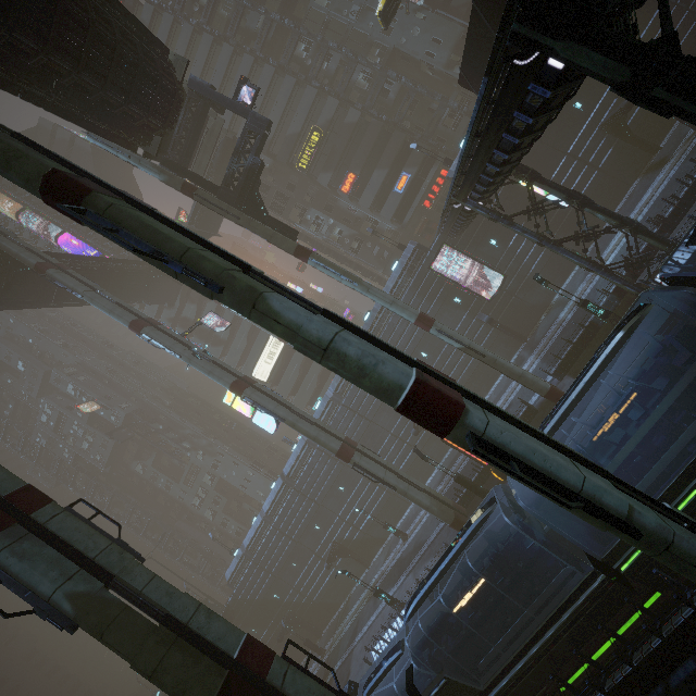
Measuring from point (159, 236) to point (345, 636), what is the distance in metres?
41.4

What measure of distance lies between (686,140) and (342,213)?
33031 mm

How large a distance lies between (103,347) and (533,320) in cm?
7365

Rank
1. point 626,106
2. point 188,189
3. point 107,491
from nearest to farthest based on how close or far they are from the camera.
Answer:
point 188,189 → point 626,106 → point 107,491

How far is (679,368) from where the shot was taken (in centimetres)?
1051

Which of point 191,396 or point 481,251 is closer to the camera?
point 481,251

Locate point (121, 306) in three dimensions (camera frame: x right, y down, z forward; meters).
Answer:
(-17.53, -3.24, 26.91)

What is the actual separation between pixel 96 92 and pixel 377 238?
3381 centimetres

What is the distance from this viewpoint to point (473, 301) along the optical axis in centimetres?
3300

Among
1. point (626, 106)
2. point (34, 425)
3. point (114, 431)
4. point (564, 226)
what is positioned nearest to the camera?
point (626, 106)

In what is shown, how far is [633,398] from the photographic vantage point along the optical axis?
9.91 metres

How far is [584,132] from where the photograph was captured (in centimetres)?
2900

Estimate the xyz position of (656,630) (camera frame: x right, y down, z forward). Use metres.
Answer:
(8.25, 7.55, 9.31)

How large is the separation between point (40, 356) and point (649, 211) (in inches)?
3360

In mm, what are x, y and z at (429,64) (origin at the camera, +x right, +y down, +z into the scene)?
(9822, -34343, 42188)

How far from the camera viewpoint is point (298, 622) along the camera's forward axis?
4225cm

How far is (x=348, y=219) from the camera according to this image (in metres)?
46.3

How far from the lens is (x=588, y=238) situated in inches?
731

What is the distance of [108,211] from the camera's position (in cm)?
740

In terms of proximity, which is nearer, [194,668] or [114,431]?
[194,668]

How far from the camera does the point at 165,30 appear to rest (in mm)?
43844

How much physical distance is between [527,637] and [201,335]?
166 ft

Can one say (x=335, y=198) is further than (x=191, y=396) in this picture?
No
